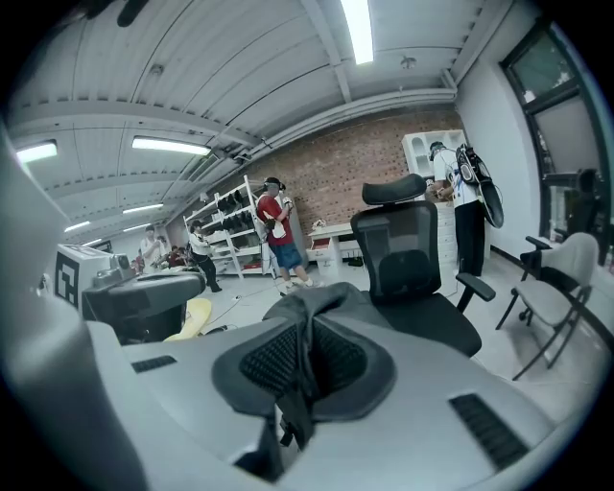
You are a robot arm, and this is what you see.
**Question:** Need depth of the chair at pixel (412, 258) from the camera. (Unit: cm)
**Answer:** 71 centimetres.

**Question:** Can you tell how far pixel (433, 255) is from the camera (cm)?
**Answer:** 67 centimetres.

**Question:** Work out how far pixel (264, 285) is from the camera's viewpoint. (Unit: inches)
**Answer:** 100 inches.

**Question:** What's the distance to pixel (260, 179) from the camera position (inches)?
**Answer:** 115 inches.

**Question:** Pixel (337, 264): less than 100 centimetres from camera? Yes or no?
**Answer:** No.

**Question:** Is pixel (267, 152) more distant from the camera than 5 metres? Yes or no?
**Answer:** No.

